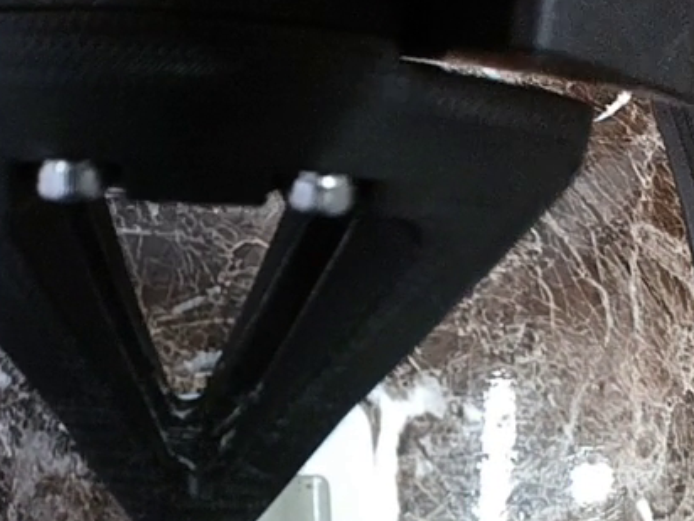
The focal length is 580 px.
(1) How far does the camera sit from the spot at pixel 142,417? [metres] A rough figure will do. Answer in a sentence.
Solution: The range from the camera to the spot at pixel 142,417 is 0.07 m.
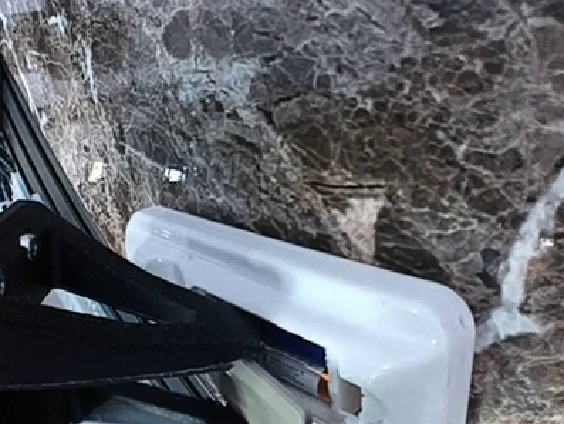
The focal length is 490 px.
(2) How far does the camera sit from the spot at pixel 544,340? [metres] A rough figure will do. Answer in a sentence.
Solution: The range from the camera to the spot at pixel 544,340 is 0.09 m.
